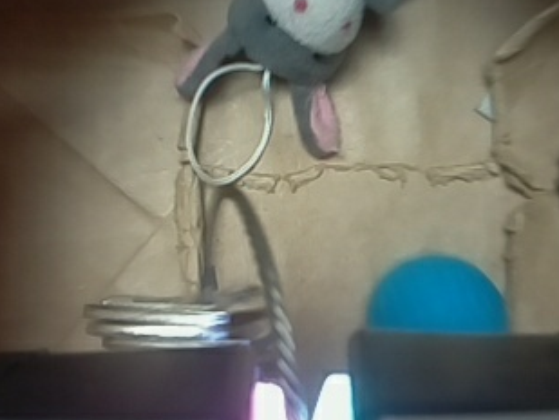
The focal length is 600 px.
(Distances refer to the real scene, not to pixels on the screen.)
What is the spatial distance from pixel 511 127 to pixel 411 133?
1.29 inches

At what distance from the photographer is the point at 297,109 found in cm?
19.2

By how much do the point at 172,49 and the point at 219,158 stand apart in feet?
0.127

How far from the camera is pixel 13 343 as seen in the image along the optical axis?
0.189m

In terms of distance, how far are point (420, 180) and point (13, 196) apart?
13.3cm

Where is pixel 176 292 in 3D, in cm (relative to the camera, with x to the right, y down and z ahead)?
(-3.2, 2.6, 18.9)

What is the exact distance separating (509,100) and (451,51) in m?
0.025

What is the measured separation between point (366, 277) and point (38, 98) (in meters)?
0.122

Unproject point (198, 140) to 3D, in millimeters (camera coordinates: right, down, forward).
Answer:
(-27, -23, 194)

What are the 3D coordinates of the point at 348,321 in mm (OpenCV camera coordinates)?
(22, 36, 193)

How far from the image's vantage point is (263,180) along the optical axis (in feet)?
0.639

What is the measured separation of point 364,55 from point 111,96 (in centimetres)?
8.5

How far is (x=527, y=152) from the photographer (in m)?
0.195

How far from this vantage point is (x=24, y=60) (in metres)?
0.193

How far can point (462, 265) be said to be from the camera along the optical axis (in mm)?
184

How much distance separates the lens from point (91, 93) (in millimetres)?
193

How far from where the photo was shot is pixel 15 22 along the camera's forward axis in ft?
0.630

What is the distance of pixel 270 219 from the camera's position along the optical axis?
0.639ft
